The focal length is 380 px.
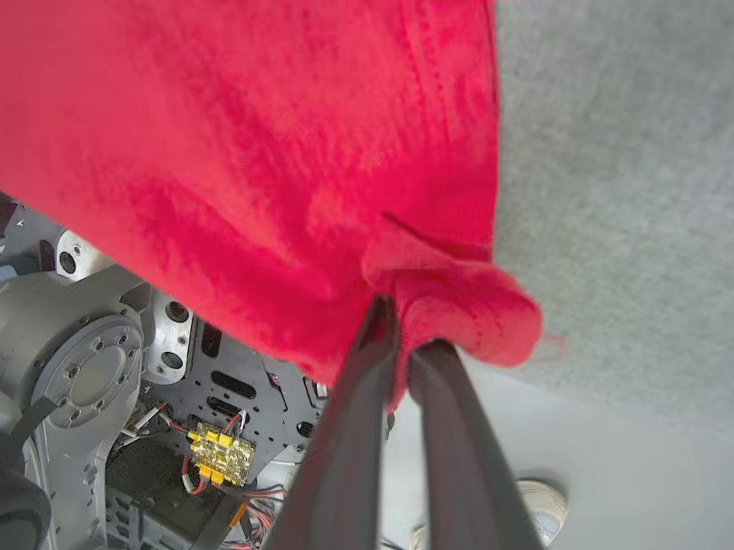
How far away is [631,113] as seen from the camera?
0.089 meters

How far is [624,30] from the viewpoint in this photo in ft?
0.263

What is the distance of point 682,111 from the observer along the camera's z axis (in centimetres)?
8.5

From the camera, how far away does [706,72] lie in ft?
0.255

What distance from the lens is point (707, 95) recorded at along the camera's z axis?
0.081 m

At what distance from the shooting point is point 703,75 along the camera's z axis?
7.9cm
